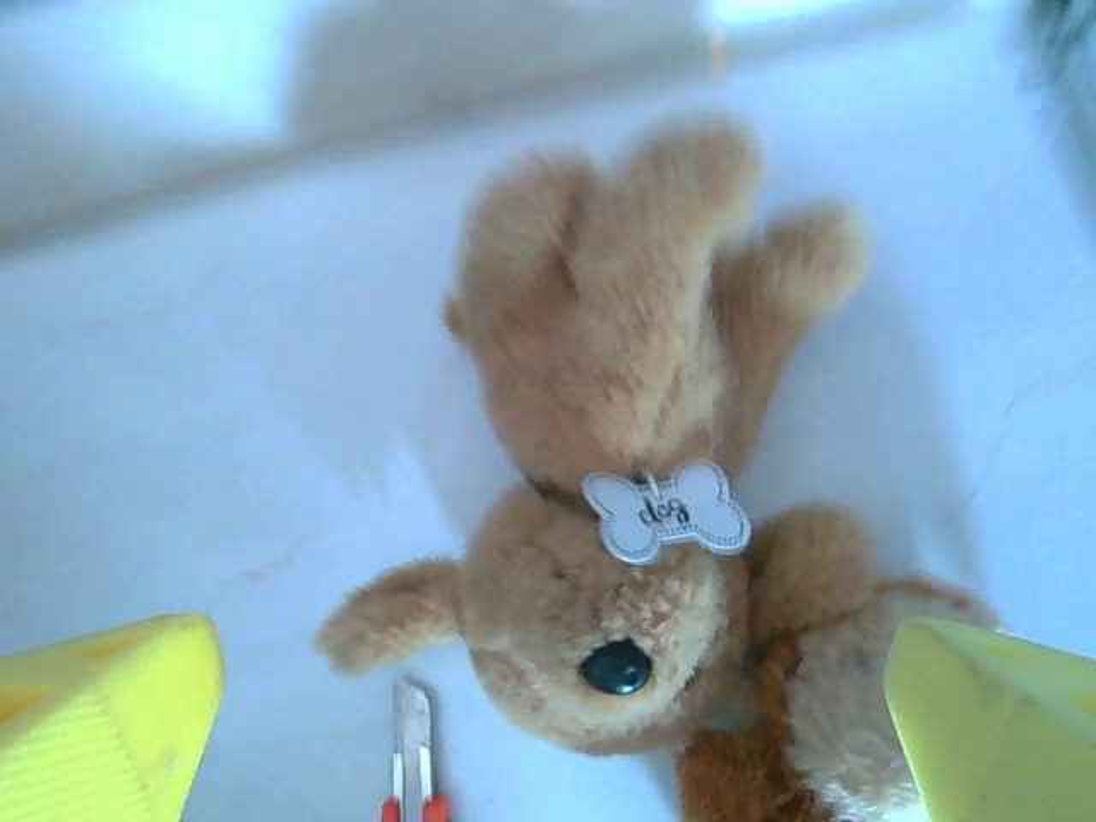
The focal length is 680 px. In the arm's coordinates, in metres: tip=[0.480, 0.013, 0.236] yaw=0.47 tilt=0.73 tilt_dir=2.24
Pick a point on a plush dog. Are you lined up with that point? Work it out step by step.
Plush dog: at (619, 427)
Spot straight below the gripper: (617, 613)
Error right in the picture ≈ 0.001 m
Error up in the picture ≈ 0.061 m
Picture right, in the arm's axes = (cos(yaw), sin(yaw)) = (cos(0.47), sin(0.47)) = (0.892, 0.453)
Picture up, in the arm's axes = (-sin(yaw), cos(yaw)) = (-0.453, 0.892)
Move = error right × picture right + error up × picture up = 0.001 × (0.892, 0.453) + 0.061 × (-0.453, 0.892) = (-0.027, 0.055) m
Goal = tip + move = (0.480, 0.013) + (-0.027, 0.055) = (0.453, 0.068) m
Length of the move = √((-0.027)² + 0.055²) = 0.061 m
Lined up (within 0.02 m)? 0.061 ≥ 0.02, so no
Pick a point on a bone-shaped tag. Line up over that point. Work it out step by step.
Bone-shaped tag: at (665, 509)
Spot straight below the gripper: (617, 613)
Error right in the picture ≈ 0.016 m
Error up in the picture ≈ 0.033 m
Picture right, in the arm's axes = (cos(yaw), sin(yaw)) = (cos(0.47), sin(0.47)) = (0.892, 0.453)
Picture up, in the arm's axes = (-sin(yaw), cos(yaw)) = (-0.453, 0.892)
Move = error right × picture right + error up × picture up = 0.016 × (0.892, 0.453) + 0.033 × (-0.453, 0.892) = (-0.001, 0.037) m
Goal = tip + move = (0.480, 0.013) + (-0.001, 0.037) = (0.479, 0.050) m
Length of the move = √((-0.001)² + 0.037²) = 0.037 m
Already lined up (within 0.02 m)? 0.037 ≥ 0.02, so no
